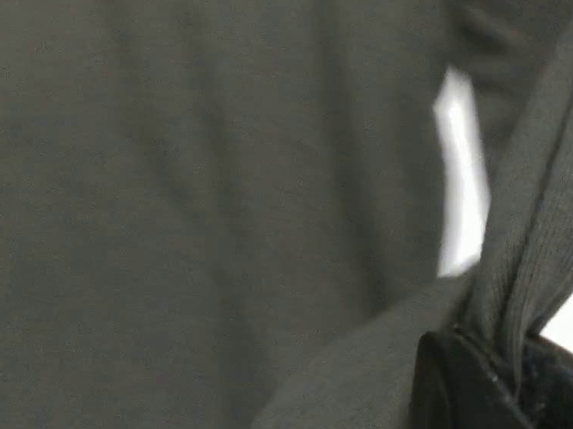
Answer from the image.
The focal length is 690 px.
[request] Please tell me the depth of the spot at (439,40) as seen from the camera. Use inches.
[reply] 9 in
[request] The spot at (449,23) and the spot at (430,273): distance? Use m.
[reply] 0.09 m
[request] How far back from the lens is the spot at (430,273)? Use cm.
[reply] 23 cm
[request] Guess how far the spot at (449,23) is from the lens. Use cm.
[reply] 24 cm
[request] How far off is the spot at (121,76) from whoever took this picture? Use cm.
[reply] 23 cm
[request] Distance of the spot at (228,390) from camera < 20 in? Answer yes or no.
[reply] Yes
